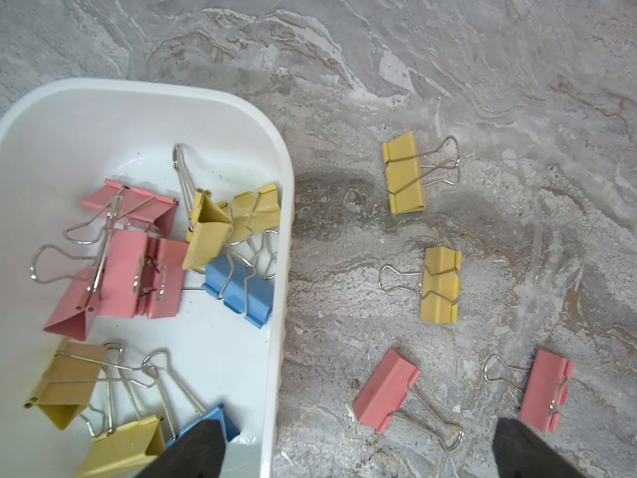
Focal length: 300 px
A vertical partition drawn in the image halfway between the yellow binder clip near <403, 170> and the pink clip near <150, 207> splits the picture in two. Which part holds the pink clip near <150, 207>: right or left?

Left.

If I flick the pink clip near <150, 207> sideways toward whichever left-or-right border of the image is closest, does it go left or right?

Left.

